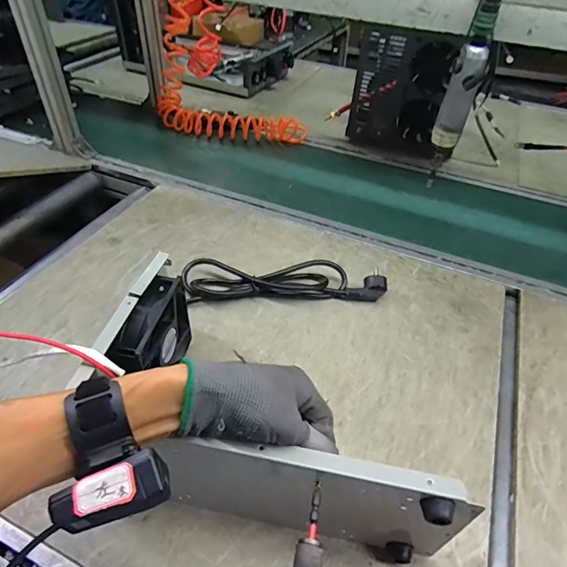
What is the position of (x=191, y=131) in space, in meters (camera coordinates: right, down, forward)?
(-0.245, -0.402, 1.094)

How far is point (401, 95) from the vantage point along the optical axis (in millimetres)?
1006

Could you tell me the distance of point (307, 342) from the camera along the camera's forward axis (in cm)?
59.9

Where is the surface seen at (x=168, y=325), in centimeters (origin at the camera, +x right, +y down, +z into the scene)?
(-13.3, 4.9, 47.7)

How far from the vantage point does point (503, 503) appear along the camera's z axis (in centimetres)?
46.4

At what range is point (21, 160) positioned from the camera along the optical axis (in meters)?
0.957

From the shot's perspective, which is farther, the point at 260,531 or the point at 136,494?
the point at 260,531

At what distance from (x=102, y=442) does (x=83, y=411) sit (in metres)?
0.027

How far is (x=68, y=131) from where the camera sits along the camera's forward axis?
3.096ft

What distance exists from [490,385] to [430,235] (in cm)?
32.8

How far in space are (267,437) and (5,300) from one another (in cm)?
52.2

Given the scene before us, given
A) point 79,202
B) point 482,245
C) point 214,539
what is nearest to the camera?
point 214,539

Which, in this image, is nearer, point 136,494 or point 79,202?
point 136,494

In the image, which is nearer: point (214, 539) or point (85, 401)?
point (85, 401)

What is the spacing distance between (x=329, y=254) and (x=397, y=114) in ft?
1.702

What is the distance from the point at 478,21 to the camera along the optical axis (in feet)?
1.698

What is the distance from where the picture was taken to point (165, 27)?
3.513ft

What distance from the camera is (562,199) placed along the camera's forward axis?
0.925 meters

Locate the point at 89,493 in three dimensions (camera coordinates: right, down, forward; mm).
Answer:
(-125, 135, 266)

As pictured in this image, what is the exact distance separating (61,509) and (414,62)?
3.403ft

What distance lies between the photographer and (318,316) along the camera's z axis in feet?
2.085

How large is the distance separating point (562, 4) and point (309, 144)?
0.645 m

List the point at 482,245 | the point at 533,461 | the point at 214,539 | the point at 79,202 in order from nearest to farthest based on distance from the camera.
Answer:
the point at 214,539, the point at 533,461, the point at 482,245, the point at 79,202
